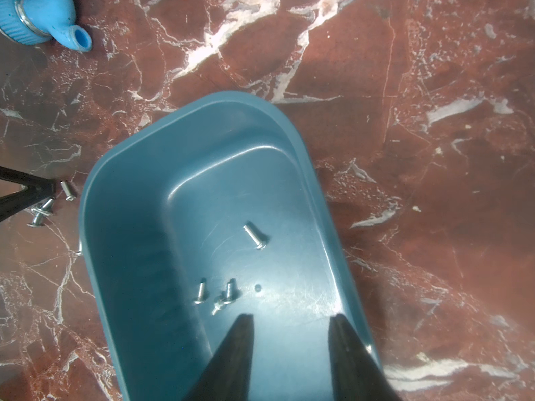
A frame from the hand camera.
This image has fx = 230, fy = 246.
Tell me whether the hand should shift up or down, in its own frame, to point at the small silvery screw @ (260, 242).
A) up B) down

B)

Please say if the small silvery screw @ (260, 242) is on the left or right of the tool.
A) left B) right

A)

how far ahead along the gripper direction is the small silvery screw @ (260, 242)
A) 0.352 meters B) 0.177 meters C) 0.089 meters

C)

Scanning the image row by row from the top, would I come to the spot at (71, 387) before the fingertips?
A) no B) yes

A)

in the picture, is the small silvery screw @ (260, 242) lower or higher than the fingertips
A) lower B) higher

B)

